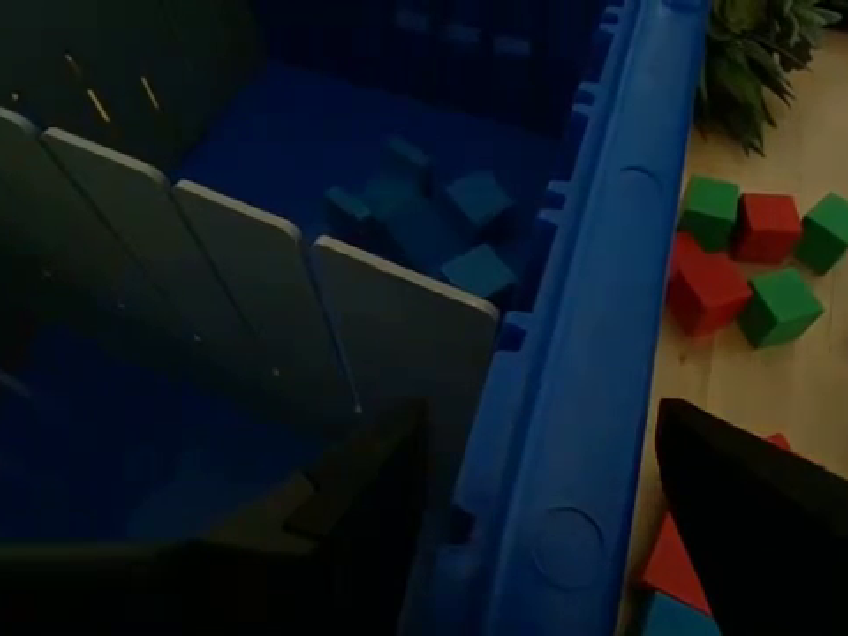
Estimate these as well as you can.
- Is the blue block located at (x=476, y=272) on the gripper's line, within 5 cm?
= Yes.
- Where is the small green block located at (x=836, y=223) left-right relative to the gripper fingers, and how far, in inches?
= right: 7.2
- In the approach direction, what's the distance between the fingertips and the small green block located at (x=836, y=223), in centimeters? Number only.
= 23.0
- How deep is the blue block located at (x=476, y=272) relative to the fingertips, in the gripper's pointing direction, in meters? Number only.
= 0.164
